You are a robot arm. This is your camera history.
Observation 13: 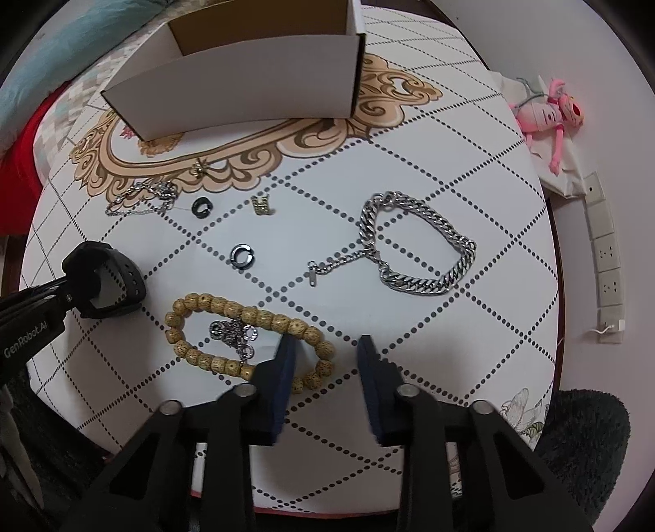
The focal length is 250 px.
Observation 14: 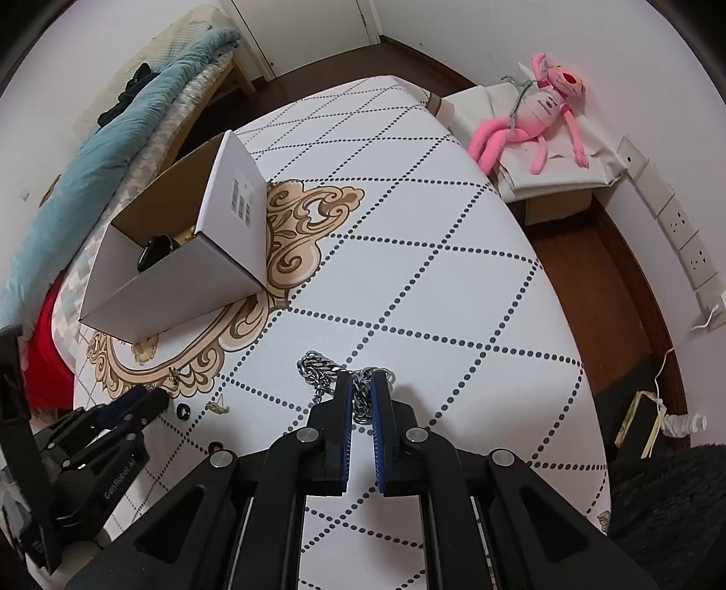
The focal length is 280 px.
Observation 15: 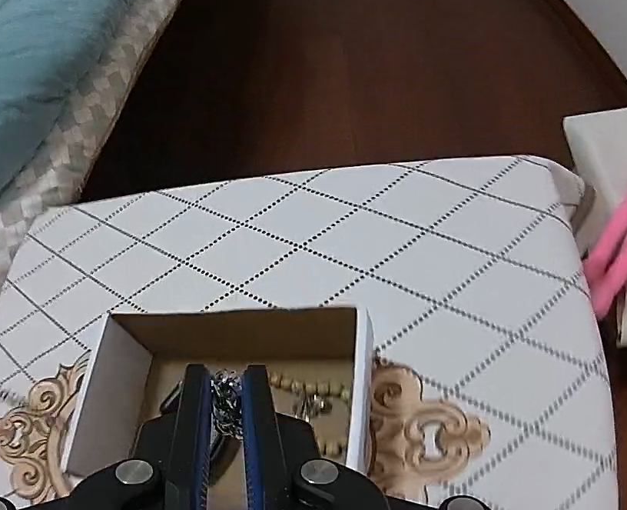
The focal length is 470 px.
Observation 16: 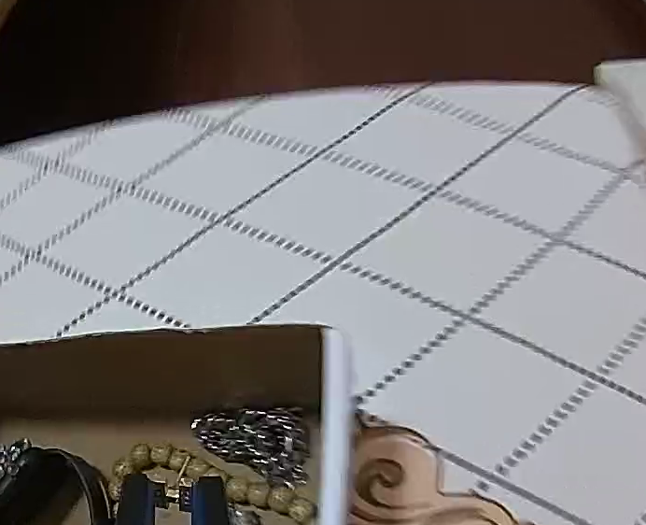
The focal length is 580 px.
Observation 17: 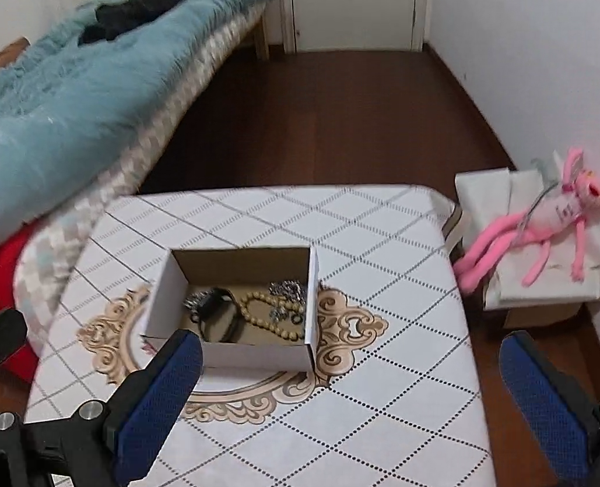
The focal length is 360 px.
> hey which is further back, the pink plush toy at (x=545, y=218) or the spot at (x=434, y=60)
The spot at (x=434, y=60)
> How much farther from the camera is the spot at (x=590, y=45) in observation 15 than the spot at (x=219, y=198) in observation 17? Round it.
51 cm
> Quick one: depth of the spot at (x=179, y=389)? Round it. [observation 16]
20 cm
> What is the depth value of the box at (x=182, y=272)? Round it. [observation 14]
14 cm
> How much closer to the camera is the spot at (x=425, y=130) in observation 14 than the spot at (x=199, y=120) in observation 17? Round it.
144 cm
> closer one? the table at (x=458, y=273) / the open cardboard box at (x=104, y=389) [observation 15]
The open cardboard box
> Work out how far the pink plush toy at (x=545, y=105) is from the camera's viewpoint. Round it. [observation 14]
40 cm
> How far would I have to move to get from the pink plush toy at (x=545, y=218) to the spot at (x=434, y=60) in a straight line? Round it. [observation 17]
162 cm
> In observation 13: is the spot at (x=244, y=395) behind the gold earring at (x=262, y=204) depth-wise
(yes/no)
No
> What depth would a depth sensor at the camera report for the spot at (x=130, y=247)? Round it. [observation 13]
13 cm
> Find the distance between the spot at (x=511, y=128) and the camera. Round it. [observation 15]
104 cm
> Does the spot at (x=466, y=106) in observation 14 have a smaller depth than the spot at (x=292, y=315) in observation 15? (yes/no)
No
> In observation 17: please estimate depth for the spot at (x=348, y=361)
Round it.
37 cm
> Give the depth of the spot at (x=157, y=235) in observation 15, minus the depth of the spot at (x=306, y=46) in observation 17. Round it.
-170 cm
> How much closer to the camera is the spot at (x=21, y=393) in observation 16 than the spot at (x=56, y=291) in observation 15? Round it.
21 cm
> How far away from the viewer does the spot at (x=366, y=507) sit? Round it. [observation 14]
12 cm
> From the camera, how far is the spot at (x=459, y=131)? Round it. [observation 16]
29 cm
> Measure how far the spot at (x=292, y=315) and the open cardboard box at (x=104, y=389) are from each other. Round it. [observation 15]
14 cm
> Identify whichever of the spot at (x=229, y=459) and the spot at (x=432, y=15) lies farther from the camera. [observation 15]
The spot at (x=432, y=15)
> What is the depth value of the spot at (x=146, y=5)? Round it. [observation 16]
124 cm
